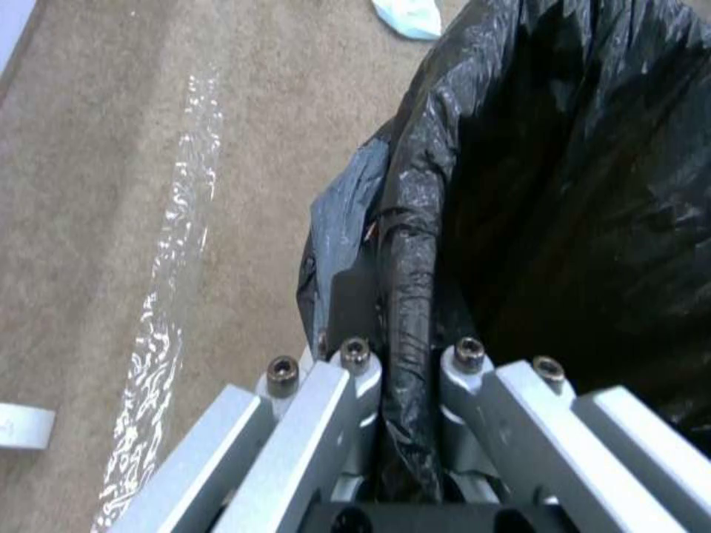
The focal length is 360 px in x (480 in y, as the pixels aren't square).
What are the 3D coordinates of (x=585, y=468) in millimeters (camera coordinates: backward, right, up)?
(-62, 40, -26)

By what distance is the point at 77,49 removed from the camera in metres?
0.456

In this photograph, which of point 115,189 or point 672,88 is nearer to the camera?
point 672,88

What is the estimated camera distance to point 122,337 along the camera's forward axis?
1.220 ft

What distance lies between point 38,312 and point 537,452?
45.8 centimetres

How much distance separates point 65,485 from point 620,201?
0.457 meters

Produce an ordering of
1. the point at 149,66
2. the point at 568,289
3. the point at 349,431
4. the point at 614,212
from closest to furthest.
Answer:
the point at 349,431, the point at 614,212, the point at 568,289, the point at 149,66

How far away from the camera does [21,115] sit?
0.413m

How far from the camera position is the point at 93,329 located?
367 millimetres

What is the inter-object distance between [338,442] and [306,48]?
1.809ft

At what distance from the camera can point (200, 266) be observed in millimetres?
413

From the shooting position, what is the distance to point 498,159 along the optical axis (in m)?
0.165

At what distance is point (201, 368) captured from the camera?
0.382 meters

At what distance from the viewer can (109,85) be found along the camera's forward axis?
452mm

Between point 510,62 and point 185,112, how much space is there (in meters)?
0.445

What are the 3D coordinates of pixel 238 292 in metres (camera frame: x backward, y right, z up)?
(-0.415, -0.134, -0.022)

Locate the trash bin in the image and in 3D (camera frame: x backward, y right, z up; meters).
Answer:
(578, 185), at (-0.179, 0.111, 0.030)

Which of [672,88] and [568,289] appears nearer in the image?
[672,88]
